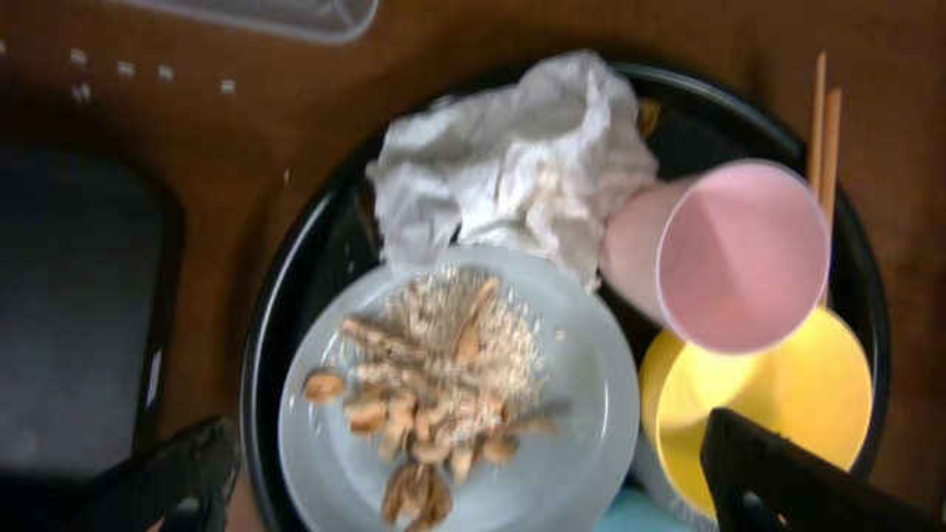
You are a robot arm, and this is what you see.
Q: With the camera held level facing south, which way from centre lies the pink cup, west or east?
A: West.
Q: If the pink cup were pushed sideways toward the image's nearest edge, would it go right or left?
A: Right.
